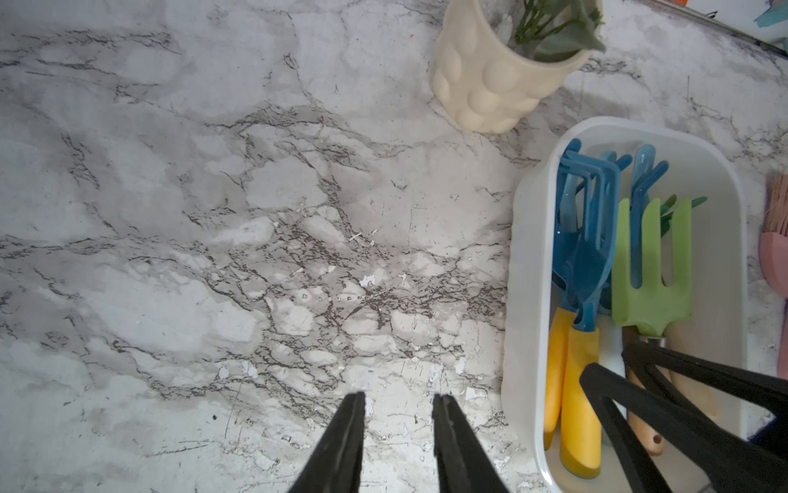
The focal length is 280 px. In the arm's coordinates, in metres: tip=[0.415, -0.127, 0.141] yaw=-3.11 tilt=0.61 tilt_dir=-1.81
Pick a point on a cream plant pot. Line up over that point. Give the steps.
Cream plant pot: at (491, 86)
Going straight down, the gripper lands at: (368, 339)
Gap right in the picture: about 0.074 m
Gap up in the picture: about 0.162 m
Picture right, in the arm's axes = (cos(yaw), sin(yaw)) = (cos(-3.11), sin(-3.11)) = (-1.000, -0.032)
Picture up, in the arm's axes = (-sin(yaw), cos(yaw)) = (0.032, -1.000)
Move = gap right * picture right + gap up * picture up = 0.074 * (-1.000, -0.032) + 0.162 * (0.032, -1.000) = (-0.069, -0.164) m
New position = tip + move = (0.415, -0.127) + (-0.069, -0.164) = (0.346, -0.291) m
Length of the move = sqrt((-0.069)^2 + (-0.164)^2) = 0.178 m
Lined up before the move (within 0.02 m)? 0.178 >= 0.02, so no
